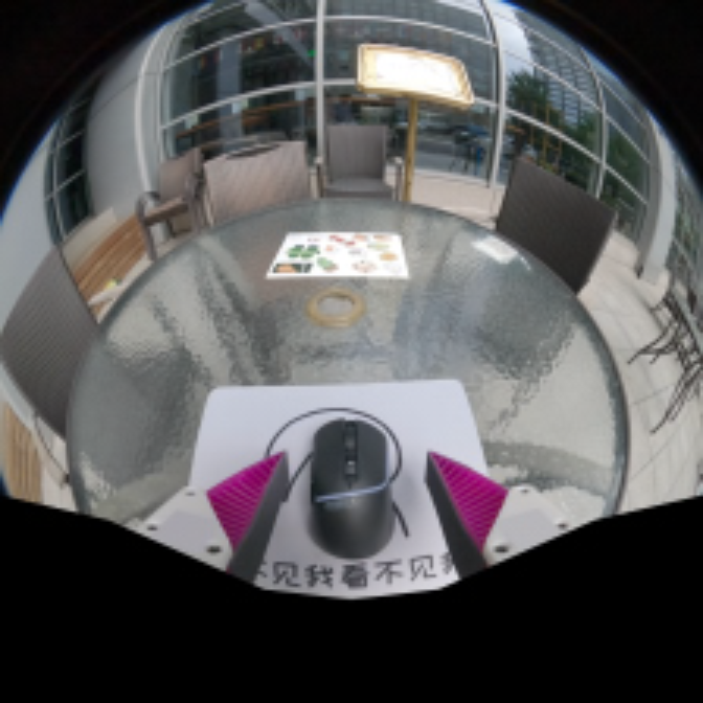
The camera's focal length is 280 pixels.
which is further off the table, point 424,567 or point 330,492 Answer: point 330,492
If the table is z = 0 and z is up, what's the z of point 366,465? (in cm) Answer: 3.9 centimetres
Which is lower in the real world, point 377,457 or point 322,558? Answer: point 322,558
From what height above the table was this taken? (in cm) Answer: 23.1 centimetres
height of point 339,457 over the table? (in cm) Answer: 3.7 centimetres
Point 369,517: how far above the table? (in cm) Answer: 4.1 centimetres
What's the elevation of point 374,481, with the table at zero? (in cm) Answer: 4.3 centimetres
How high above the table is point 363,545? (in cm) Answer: 3.2 centimetres
